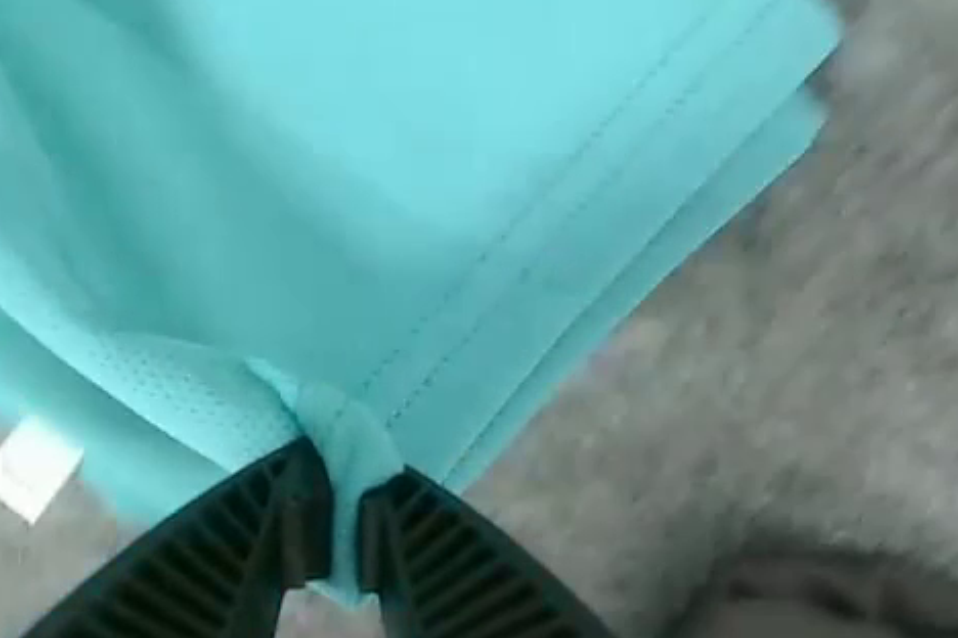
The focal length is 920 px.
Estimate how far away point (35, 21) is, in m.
0.158
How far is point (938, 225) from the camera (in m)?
0.179
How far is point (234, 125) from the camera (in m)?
0.166
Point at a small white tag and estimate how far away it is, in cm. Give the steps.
Location: (35, 459)
Opposite edges: (0, 444), (58, 489)
Size in the image = √((58 - 0)² + (489 - 444)²) = 73 px
Actual size ≈ 1.6 cm
Distance from the camera = focal length × actual size / size in the image = 920 × 1.6 / 73 = 20.2 cm
